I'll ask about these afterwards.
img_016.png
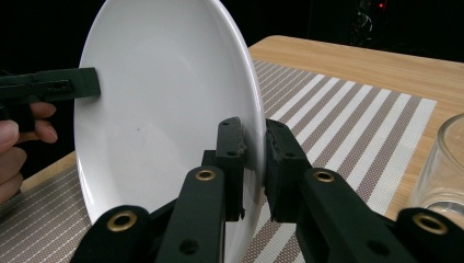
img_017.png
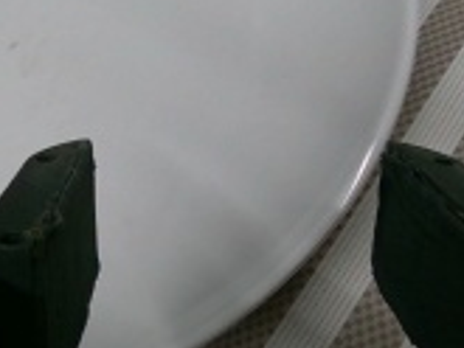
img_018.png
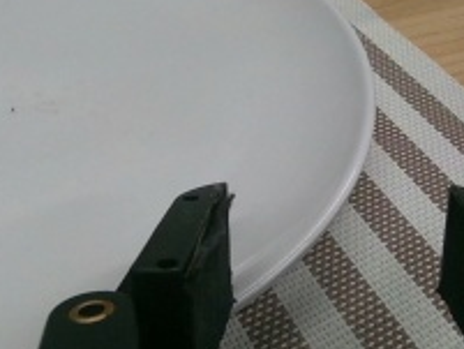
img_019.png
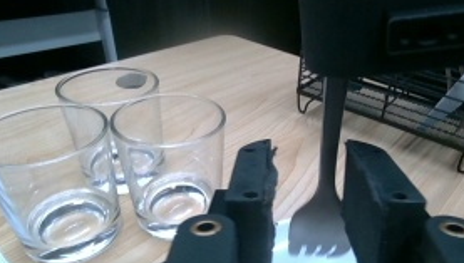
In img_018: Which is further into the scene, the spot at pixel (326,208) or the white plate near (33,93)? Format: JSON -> {"value": "white plate near (33,93)"}
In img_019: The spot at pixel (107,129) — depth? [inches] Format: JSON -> {"value_in": 9.1}
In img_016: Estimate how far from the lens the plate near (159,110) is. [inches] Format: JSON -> {"value_in": 6.8}
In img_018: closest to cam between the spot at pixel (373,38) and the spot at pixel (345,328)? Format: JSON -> {"value": "spot at pixel (345,328)"}
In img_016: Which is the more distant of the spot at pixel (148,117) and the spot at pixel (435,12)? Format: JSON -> {"value": "spot at pixel (435,12)"}
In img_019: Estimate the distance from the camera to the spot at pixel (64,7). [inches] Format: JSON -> {"value_in": 72.8}
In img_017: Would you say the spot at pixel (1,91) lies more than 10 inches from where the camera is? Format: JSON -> {"value": false}
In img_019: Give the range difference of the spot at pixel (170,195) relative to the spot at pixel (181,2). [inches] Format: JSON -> {"value_in": -85.1}
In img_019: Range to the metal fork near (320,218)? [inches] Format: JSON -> {"value_in": 4.6}
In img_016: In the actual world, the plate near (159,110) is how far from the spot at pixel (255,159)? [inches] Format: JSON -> {"value_in": 4.1}
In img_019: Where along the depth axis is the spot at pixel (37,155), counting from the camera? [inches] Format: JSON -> {"value_in": 10.3}
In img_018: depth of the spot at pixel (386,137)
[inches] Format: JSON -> {"value_in": 6.4}
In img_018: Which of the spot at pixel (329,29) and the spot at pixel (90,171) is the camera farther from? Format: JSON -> {"value": "spot at pixel (329,29)"}
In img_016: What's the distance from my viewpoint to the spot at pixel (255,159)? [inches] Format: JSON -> {"value_in": 3.6}
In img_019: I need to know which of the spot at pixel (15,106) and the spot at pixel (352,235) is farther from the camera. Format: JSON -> {"value": "spot at pixel (15,106)"}
